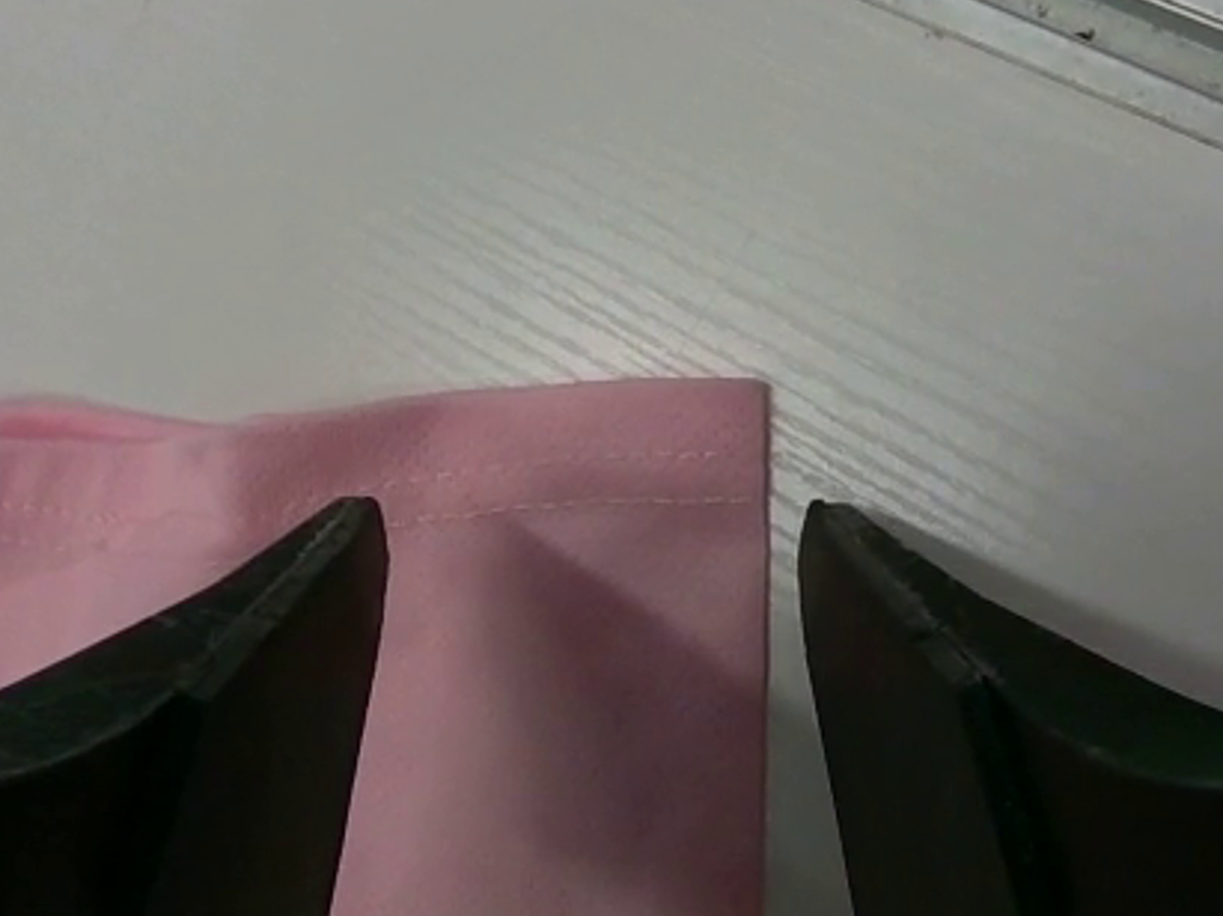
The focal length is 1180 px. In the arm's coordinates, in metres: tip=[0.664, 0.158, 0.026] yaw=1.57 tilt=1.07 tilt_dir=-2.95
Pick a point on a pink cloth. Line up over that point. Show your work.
Pink cloth: pixel (549, 887)
Where the gripper would land: (622, 529)
Gap right in the image: about -0.012 m
Gap up in the image: about -0.048 m
Image right, in the arm's axes = (cos(yaw), sin(yaw)) = (cos(1.57), sin(1.57)) = (0.001, 1.000)
Image up, in the arm's axes = (-sin(yaw), cos(yaw)) = (-1.000, 0.001)
Move = gap right * image right + gap up * image up = -0.012 * (0.001, 1.000) + (-0.048) * (-1.000, 0.001) = (0.048, -0.012) m
Target = tip + move = (0.664, 0.158) + (0.048, -0.012) = (0.712, 0.146) m
Distance to move = sqrt(0.048^2 + (-0.012)^2) = 0.049 m
Already lined up (within 0.02 m)? 0.049 >= 0.02, so no
